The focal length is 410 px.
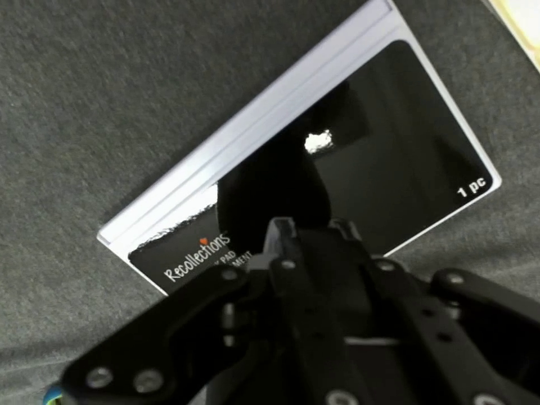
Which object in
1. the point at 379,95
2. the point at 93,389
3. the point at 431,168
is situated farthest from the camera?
the point at 431,168

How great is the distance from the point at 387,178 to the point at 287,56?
90mm

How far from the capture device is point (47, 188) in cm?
23.7

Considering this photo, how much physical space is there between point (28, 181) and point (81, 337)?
0.409ft

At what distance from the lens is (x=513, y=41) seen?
0.223 meters

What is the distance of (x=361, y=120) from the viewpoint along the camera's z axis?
22.8 cm

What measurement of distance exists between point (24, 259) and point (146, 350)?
217mm

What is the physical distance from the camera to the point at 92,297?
0.910ft

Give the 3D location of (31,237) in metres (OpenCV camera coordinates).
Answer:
(-0.151, 0.022, 0.251)

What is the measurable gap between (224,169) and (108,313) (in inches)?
5.57

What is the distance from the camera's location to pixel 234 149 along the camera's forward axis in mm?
231

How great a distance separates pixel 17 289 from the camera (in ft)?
0.883

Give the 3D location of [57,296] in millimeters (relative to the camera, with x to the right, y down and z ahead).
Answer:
(-146, 65, 275)

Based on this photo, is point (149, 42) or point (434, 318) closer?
point (434, 318)

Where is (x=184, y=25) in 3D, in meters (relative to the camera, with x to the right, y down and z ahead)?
(-0.043, -0.089, 0.204)

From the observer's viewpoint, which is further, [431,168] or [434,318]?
[431,168]

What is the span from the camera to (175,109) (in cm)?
22.3

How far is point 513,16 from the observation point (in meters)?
0.216

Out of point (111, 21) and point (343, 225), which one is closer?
point (343, 225)

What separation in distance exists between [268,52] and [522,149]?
0.524ft

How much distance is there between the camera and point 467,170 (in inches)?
9.73

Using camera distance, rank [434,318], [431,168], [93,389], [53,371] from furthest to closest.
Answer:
[53,371]
[431,168]
[434,318]
[93,389]

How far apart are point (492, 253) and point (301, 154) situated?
5.97 inches
